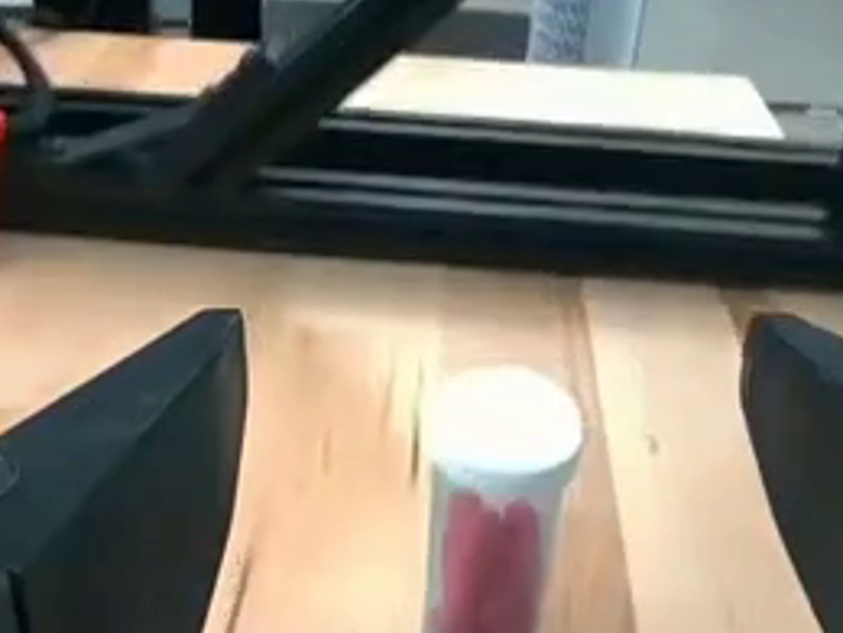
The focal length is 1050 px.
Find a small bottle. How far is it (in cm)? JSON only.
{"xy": [500, 410], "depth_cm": 18.1}
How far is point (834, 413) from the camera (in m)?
0.09
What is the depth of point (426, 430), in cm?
26.2
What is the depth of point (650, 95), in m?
0.45
